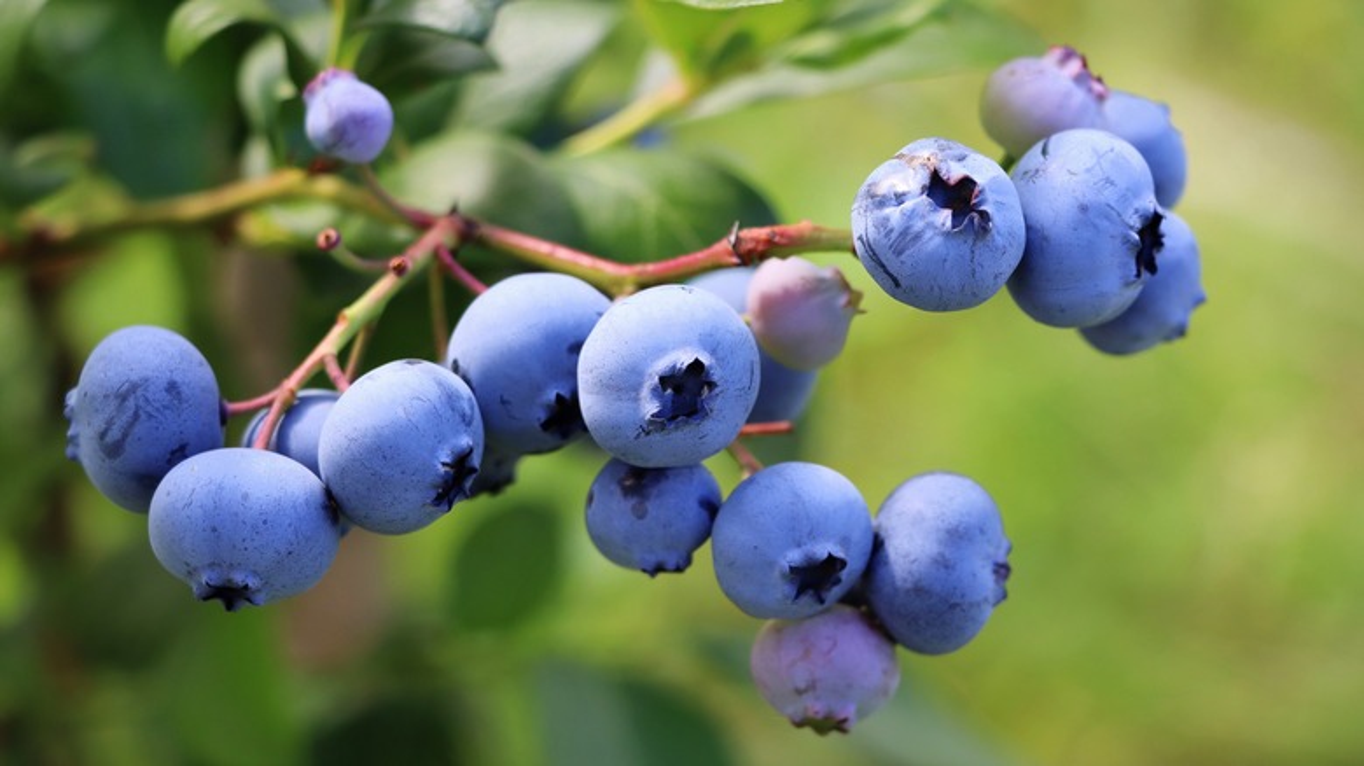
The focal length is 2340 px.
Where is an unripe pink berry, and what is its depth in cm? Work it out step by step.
Position in the image: (824, 668)
Endpoints: (749, 661), (899, 672)
Size in the image = sqrt((899 - 749)^2 + (672 - 661)^2) = 150 px
Real size: about 1.2 cm
Depth = focal length * real size / size in the image = 2340 * 1.2 / 150 = 18.7 cm
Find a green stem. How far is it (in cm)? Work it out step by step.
Position in the image: (670, 268)
Endpoints: (478, 240), (849, 247)
Size in the image = sqrt((849 - 478)^2 + (247 - 240)^2) = 371 px
Real size: about 3.0 cm
Depth = focal length * real size / size in the image = 2340 * 3.0 / 371 = 18.9 cm
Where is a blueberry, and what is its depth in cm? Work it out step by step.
Position in the image: (1085, 228)
Endpoints: (1076, 326), (1093, 130)
Size in the image = sqrt((1093 - 1076)^2 + (326 - 130)^2) = 197 px
Real size: about 1.5 cm
Depth = focal length * real size / size in the image = 2340 * 1.5 / 197 = 17.8 cm
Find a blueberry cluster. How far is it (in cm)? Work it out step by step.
Position in the image: (677, 397)
Endpoints: (118, 502), (1202, 292)
Size in the image = sqrt((1202 - 118)^2 + (502 - 292)^2) = 1104 px
Real size: about 8.8 cm
Depth = focal length * real size / size in the image = 2340 * 8.8 / 1104 = 18.7 cm
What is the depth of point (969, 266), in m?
0.177
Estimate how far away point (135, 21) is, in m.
0.256
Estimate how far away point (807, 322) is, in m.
0.192
